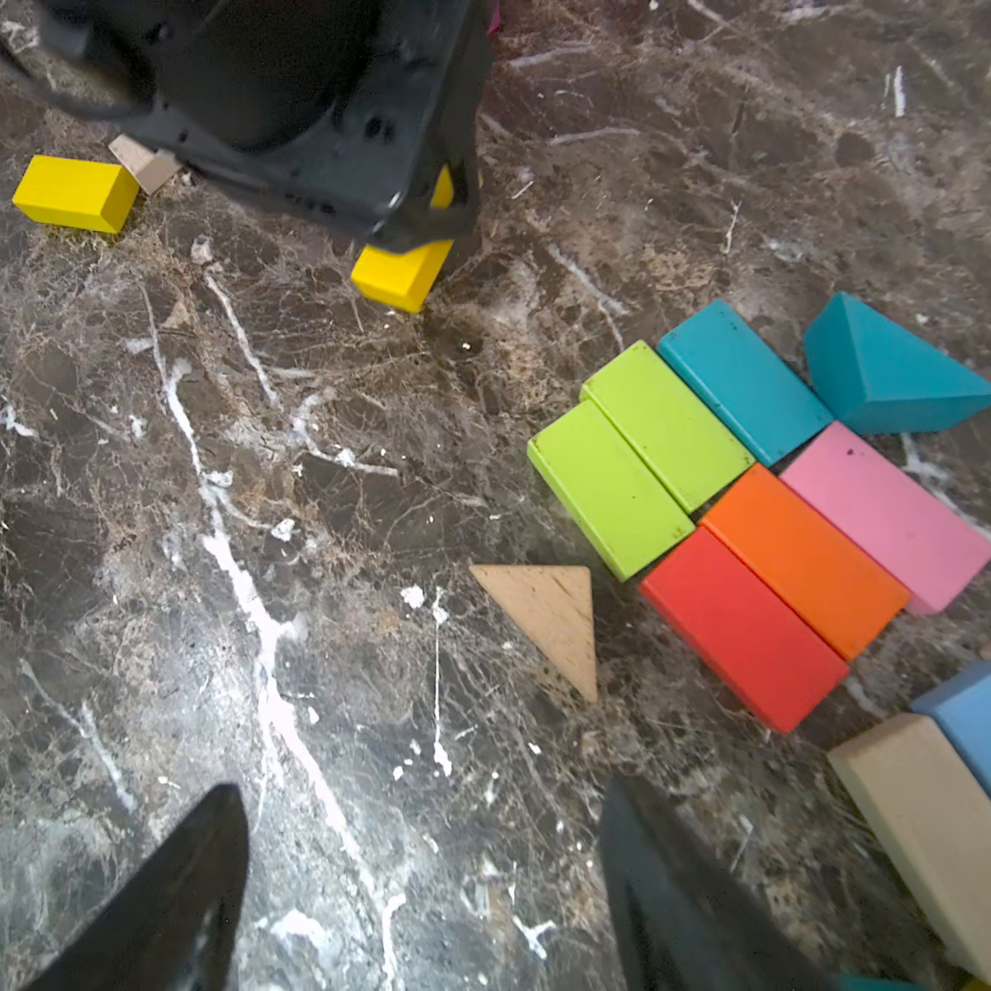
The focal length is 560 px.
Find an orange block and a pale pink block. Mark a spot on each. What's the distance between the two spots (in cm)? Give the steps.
Orange block: at (805, 559), depth ≈ 18.7 cm
Pale pink block: at (881, 514), depth ≈ 18.7 cm
Difference in the image plane ≈ 2.9 cm
Depth difference = 18.7 - 18.7 = 0.0 cm
Straight-line distance = √(difference in the image plane² + depth difference²) = √(2.9² + 0.0²) = 2.9 cm
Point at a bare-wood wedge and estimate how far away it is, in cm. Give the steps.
Position in the image: (546, 618)
Opposite edges: (528, 637), (592, 579)
Size in pixels = √((592 - 528)² + (637 - 579)²) = 86 px
Physical size ≈ 2.8 cm
Distance = focal length × physical size / size in pixels = 560 × 2.8 / 86 = 18.2 cm
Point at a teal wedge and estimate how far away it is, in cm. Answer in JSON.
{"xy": [891, 367], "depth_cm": 18.4}
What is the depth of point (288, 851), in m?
0.20
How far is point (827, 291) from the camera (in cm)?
22.6
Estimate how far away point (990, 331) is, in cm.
21.1
